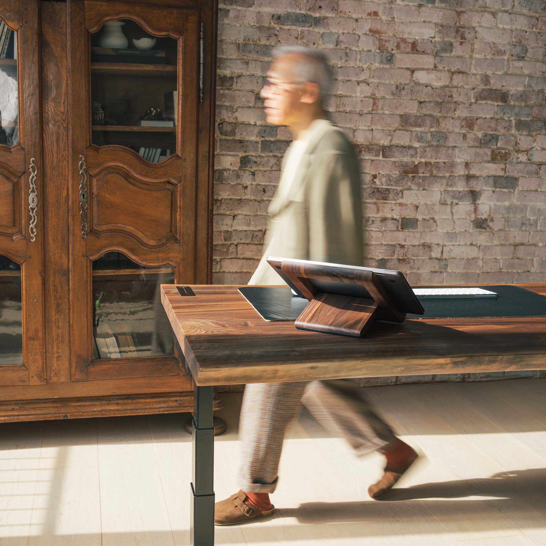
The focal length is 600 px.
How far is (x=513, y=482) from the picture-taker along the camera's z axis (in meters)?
2.38

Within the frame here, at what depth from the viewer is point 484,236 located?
348 centimetres

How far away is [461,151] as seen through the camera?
11.0ft

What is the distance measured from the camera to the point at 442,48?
3230mm

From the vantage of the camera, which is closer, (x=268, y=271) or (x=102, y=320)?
(x=268, y=271)

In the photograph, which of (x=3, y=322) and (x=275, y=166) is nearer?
(x=3, y=322)

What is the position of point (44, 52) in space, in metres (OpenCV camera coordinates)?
(-0.91, -0.88, 2.38)

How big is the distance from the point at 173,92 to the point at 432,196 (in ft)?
5.21

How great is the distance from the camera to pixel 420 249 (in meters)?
3.41

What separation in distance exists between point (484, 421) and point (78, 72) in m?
2.48

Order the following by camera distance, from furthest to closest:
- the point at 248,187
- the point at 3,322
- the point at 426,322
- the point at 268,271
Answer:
the point at 248,187, the point at 3,322, the point at 268,271, the point at 426,322

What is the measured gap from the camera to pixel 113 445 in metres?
2.59

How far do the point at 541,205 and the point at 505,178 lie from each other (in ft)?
0.99

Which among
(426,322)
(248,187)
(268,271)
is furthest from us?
(248,187)

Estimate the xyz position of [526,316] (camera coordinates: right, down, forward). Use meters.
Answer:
(0.73, 0.13, 1.72)

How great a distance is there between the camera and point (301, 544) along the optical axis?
76.1 inches

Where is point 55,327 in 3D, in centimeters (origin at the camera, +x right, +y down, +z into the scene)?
(-93, 24, 256)

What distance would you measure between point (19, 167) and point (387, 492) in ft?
6.31

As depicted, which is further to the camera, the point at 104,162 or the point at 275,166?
the point at 275,166

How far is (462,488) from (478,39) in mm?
2352

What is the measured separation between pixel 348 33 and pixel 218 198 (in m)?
1.09

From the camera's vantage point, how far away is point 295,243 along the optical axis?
1.97 meters

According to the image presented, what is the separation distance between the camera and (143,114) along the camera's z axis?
257 cm
